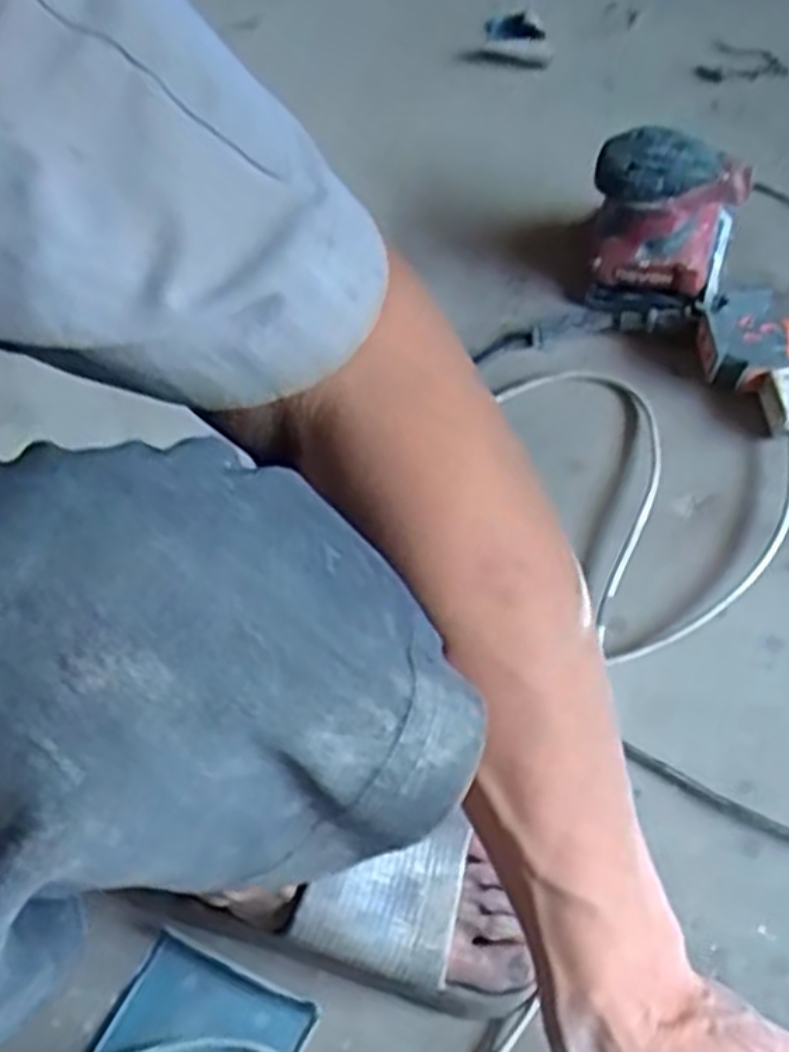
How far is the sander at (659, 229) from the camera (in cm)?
77.8
